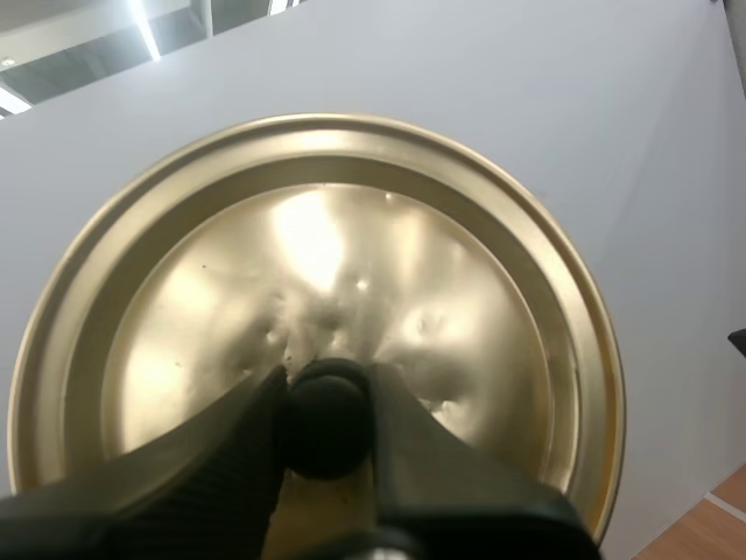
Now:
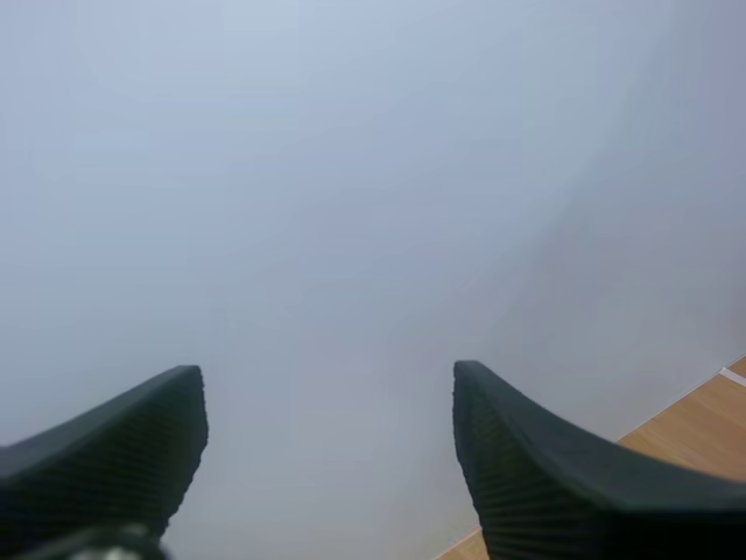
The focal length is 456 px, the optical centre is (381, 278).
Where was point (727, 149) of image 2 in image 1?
[674, 313]
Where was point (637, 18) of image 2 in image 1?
[586, 231]
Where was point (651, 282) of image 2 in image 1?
[628, 423]
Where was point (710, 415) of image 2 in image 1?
[701, 542]
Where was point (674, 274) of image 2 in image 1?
[647, 415]
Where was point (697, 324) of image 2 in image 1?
[676, 455]
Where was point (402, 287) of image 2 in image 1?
hidden
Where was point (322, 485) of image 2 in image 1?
out of view
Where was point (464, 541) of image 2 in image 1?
out of view
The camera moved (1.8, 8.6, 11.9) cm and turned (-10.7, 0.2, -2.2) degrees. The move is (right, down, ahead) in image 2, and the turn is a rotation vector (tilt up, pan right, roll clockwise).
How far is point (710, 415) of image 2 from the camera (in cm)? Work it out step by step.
Match in image 1: (701, 542)
Lens distortion: small
Without the rotation = (701, 542) rotated by (10.7, -0.2, 2.2) degrees = (664, 448)
Disparity in x = 664 - 710 = -46 px
Pixels from centre = 664 - 381 = 283 px
Depth = (focal length * move right - pixels from centre * move ahead) / disparity = (456 * 1.8 - 283 * 11.9) / (-46) = (820.8 - 3367.7) / (-46) = -2546.9 / (-46) = 55.4 cm
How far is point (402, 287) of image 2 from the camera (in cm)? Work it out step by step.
Match in image 1: hidden, so can't triangulate
Estimated depth ≈ 40.4 cm
